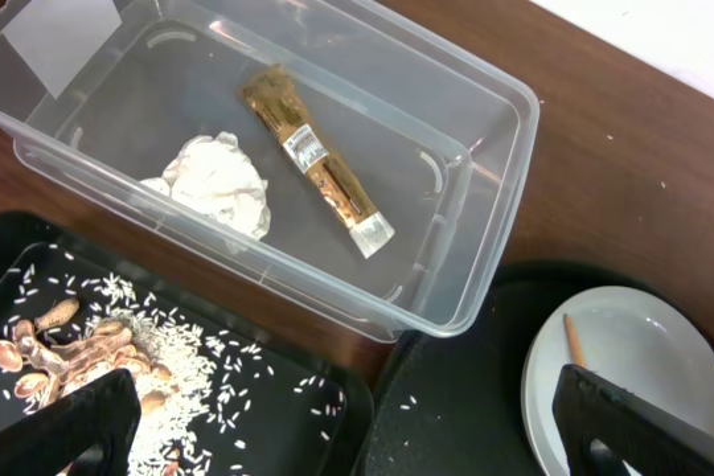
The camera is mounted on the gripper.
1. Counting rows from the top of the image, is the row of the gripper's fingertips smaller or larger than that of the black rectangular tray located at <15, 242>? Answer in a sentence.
The row number is larger for the gripper's fingertips.
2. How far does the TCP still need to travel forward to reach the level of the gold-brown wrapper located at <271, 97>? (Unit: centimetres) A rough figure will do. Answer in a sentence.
The gripper's remaining advance to be level with the gold-brown wrapper is 28 centimetres.
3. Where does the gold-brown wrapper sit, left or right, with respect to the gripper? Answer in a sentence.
To grasp the gold-brown wrapper, the jaws have to slide left.
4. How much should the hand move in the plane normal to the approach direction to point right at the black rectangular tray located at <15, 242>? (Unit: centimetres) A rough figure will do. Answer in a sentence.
The sideways and vertical offset from the gripper's axis to the black rectangular tray located at <15, 242> is 22 centimetres left and 6 centimetres down.
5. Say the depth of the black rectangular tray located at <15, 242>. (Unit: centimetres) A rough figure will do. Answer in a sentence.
The distance between the camera and the black rectangular tray located at <15, 242> comes out to 28 centimetres.
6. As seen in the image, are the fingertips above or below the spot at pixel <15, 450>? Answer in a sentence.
In the image, the fingertips are above the spot at pixel <15, 450>.
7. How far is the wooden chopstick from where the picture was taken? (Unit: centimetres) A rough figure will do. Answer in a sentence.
Seen from the camera, the wooden chopstick lies at a depth of 35 centimetres.
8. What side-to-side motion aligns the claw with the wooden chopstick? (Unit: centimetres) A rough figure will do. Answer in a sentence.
Taken left-right from the claw, the wooden chopstick is located 18 centimetres right.
